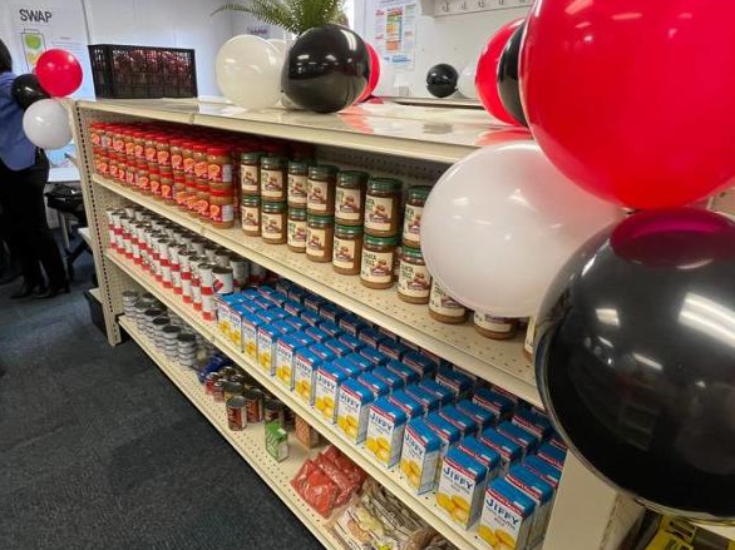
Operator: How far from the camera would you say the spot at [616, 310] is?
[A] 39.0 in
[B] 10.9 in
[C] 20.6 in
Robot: C
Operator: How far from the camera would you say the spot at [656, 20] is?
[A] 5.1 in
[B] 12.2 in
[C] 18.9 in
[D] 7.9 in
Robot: C
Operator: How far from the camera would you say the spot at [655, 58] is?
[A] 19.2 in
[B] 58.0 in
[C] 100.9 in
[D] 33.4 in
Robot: A
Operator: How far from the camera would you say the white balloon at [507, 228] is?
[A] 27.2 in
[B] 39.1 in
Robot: A
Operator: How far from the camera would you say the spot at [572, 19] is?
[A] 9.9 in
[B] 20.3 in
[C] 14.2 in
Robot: B
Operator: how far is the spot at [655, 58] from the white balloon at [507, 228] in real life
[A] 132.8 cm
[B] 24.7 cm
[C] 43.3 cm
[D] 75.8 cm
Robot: B
